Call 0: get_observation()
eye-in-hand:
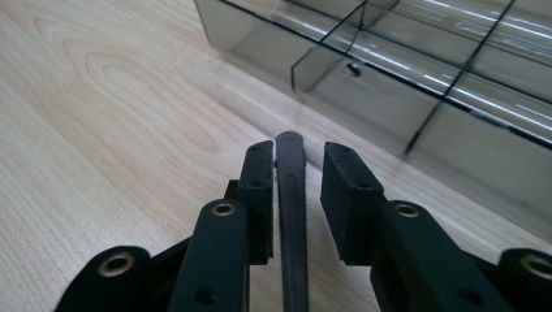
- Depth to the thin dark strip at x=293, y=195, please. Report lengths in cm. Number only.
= 9.9
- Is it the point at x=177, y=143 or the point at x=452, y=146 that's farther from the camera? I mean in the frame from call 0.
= point at x=177, y=143
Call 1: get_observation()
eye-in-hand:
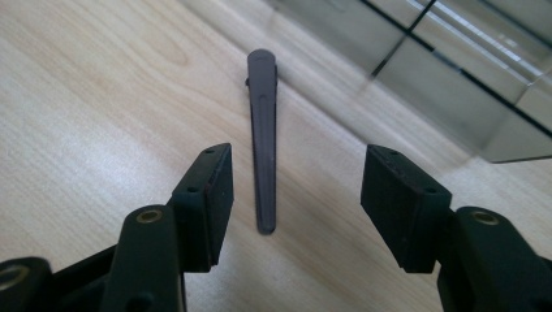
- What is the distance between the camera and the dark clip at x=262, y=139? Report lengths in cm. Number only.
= 12.2
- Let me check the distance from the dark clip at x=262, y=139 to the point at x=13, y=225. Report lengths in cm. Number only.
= 11.6
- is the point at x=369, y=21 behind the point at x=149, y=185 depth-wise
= No.
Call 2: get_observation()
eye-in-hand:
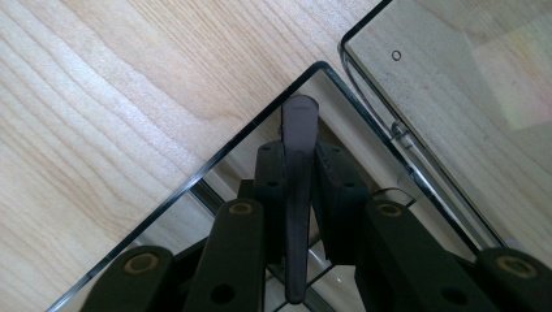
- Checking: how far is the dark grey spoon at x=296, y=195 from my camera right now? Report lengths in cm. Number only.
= 9.6
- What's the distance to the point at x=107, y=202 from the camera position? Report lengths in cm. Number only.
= 13.1
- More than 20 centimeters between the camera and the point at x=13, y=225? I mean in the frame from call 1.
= No.
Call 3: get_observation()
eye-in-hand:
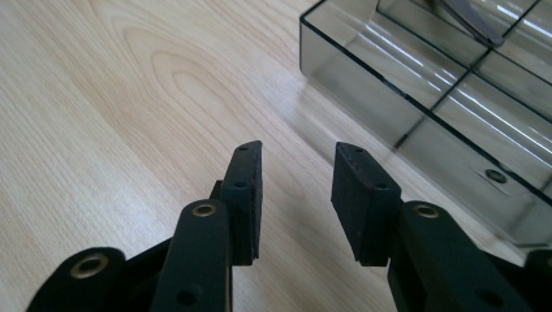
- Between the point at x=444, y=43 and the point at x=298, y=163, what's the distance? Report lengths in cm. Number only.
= 11.0
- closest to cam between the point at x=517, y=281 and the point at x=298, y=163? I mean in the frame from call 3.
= point at x=517, y=281
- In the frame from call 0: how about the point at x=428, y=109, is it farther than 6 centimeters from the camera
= Yes.
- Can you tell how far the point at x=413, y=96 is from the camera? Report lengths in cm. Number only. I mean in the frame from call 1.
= 12.6
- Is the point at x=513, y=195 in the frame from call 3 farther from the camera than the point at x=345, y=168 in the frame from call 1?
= No.
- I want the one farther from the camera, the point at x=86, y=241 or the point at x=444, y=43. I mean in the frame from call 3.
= point at x=444, y=43
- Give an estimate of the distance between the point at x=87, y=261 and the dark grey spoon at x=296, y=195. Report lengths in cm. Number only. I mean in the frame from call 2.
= 11.4
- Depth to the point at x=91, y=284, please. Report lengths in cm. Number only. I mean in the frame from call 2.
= 14.0
